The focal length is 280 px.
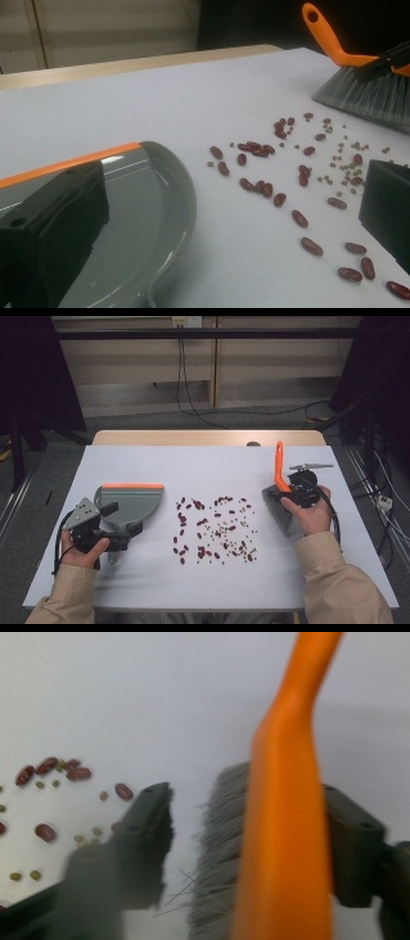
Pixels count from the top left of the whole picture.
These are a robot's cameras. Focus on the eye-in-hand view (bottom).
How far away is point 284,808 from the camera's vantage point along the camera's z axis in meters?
0.079

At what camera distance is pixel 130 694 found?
0.215 meters

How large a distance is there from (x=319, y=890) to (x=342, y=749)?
117mm

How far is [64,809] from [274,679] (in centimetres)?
16.5

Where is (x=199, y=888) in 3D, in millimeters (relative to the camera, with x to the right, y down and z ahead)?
(-3, 49, 134)

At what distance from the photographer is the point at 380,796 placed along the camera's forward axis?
0.473ft

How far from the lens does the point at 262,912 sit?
0.213 feet

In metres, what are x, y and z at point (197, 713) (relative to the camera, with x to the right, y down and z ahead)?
(-0.005, -0.050, 0.194)

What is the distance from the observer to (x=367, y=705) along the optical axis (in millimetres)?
172

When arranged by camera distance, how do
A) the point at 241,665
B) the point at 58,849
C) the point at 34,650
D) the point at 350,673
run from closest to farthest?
the point at 58,849
the point at 350,673
the point at 241,665
the point at 34,650

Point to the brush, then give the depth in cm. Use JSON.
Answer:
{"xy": [282, 824], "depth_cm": 7.6}

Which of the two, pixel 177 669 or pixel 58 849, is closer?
pixel 58 849

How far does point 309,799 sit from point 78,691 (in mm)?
215

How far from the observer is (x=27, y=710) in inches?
8.98

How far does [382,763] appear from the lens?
0.152 m

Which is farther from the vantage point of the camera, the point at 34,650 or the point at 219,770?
the point at 34,650

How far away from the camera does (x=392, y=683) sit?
0.176 metres

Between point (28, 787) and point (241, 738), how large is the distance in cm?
14.7
